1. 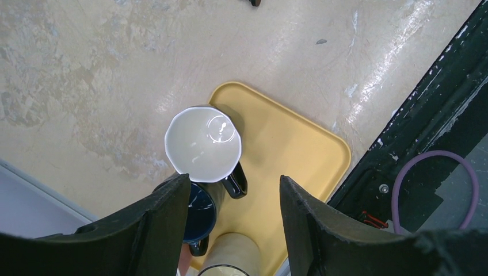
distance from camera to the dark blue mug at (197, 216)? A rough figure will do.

342 millimetres

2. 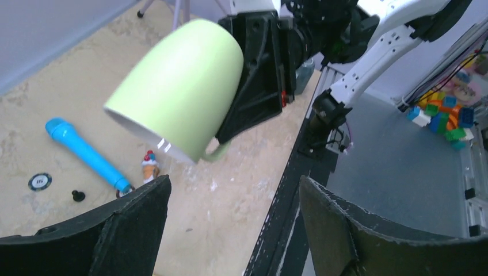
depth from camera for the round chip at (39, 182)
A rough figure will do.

505 millimetres

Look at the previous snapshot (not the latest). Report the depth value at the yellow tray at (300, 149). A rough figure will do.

364 millimetres

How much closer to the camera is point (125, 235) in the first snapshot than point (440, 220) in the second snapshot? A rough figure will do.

576 millimetres

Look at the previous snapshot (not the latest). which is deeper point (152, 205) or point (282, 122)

point (282, 122)

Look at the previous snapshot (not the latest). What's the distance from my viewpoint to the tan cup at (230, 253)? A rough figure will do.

341 millimetres

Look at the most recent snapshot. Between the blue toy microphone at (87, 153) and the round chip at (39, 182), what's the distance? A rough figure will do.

107 millimetres

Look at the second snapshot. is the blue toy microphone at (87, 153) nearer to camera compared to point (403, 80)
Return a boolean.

true

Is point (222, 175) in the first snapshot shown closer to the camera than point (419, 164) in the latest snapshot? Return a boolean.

true

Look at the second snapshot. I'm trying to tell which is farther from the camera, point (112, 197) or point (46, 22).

point (46, 22)

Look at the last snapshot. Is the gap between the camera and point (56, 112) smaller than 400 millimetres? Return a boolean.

false

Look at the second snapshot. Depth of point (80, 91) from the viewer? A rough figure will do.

640 millimetres

